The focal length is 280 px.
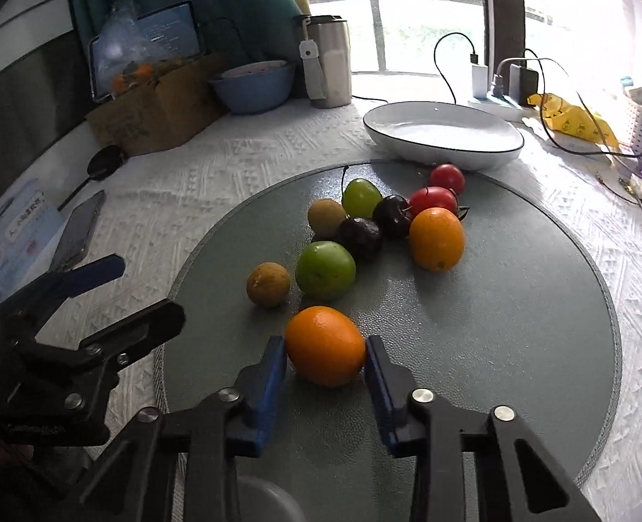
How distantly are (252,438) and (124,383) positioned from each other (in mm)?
137

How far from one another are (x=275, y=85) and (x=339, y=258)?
1.307 feet

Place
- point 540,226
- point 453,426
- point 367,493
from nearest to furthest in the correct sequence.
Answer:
1. point 453,426
2. point 367,493
3. point 540,226

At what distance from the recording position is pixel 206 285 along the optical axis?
0.586 feet

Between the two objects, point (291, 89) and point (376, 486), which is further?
point (291, 89)

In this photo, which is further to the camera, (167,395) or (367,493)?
(167,395)

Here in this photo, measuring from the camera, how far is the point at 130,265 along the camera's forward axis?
0.702 feet

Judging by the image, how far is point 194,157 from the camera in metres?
0.35

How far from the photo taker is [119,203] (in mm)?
307

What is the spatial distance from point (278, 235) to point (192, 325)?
0.09 metres

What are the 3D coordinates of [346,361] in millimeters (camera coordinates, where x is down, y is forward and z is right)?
(40, 105, 10)

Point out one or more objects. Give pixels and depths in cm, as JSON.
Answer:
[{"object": "round grey mat", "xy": [485, 336], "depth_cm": 12.2}, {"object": "empty white plate", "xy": [445, 131], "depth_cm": 28.5}]

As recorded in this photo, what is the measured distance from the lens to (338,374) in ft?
0.34

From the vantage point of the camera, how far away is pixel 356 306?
0.490 feet

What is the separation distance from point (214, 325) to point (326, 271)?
78 millimetres

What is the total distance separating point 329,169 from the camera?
0.26m

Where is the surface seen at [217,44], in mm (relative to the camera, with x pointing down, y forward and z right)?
(-474, 435, -226)

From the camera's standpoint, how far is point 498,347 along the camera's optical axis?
11.6cm
